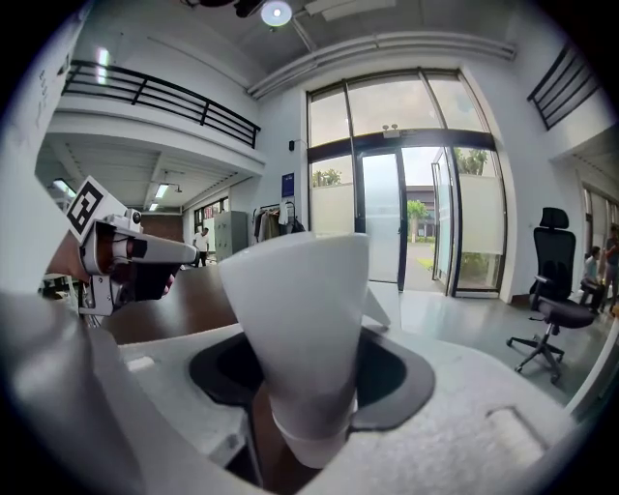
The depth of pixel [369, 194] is 2238 millimeters.
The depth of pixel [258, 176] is 2909 millimeters.
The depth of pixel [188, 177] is 2807 millimeters.
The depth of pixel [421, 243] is 2227 millimeters.
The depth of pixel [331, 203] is 2585 millimeters.
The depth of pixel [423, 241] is 2220 millimeters.
